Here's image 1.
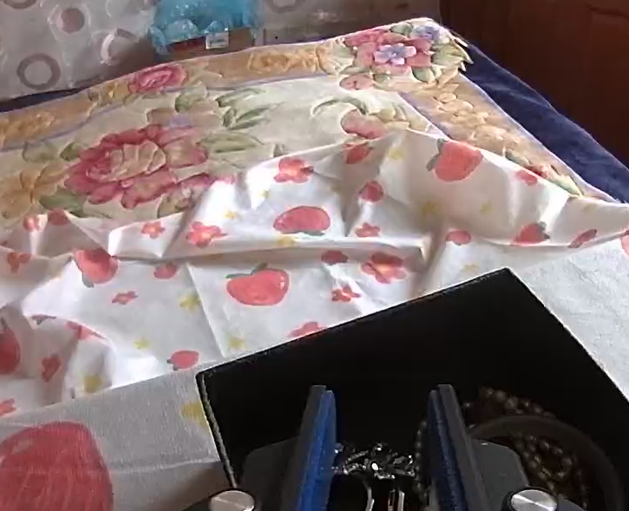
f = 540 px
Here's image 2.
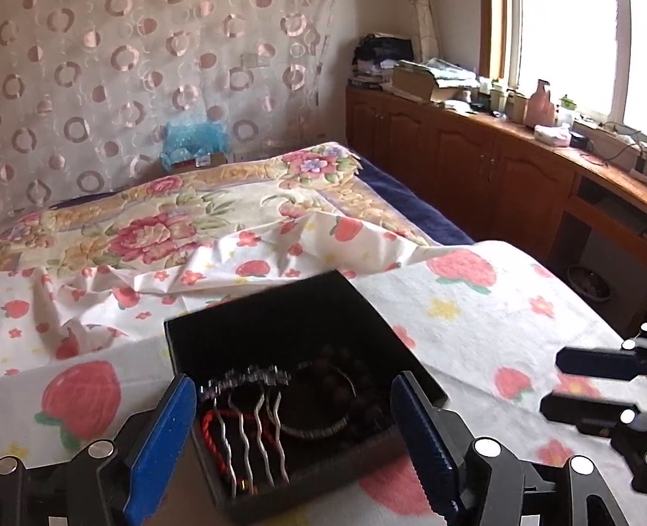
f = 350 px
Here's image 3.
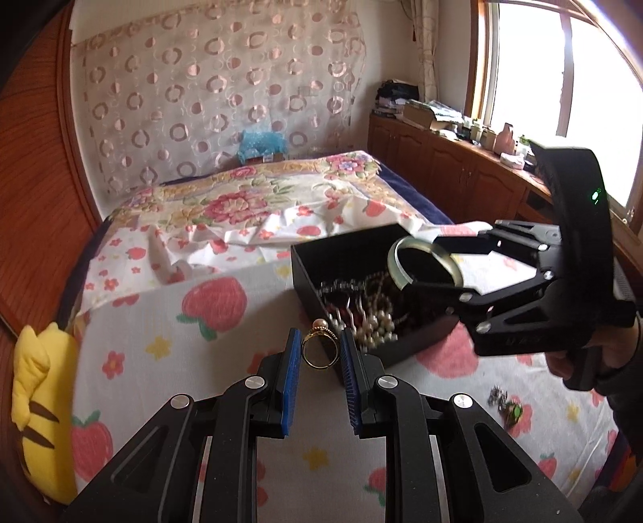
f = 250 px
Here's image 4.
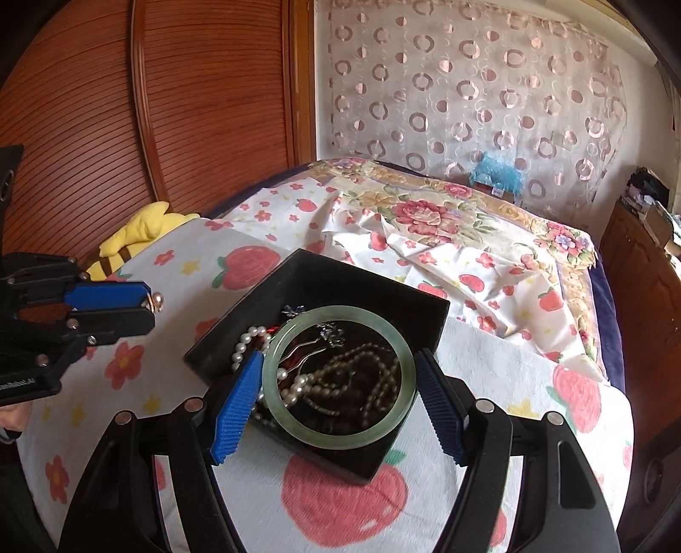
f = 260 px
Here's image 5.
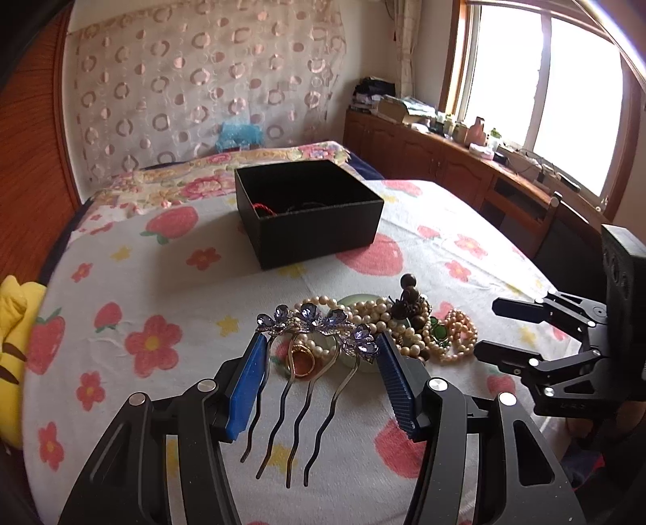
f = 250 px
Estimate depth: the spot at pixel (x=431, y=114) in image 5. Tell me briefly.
That's 1410 millimeters.
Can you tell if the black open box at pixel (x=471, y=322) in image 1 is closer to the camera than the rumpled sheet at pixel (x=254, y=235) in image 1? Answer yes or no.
Yes
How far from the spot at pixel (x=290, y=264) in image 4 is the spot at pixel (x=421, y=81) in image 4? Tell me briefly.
That's roughly 1881 millimeters.
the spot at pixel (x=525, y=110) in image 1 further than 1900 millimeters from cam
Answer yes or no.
No
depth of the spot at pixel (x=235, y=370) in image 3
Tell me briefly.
Maybe 195 millimeters.
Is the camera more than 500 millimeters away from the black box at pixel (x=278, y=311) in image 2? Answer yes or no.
No
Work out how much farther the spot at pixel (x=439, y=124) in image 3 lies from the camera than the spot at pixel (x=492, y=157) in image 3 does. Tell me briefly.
By about 254 millimeters.
